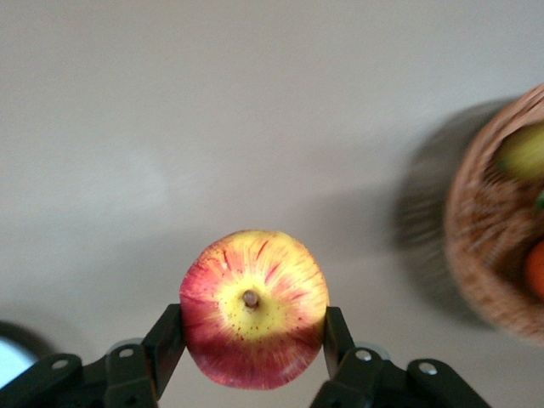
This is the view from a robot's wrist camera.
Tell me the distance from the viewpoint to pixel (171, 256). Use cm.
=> 36.1
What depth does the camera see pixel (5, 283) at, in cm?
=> 36.9
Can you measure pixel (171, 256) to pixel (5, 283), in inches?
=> 7.6
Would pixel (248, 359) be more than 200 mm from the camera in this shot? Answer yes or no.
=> no
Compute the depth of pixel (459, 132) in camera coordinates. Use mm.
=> 337
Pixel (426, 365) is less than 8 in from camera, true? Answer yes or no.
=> yes
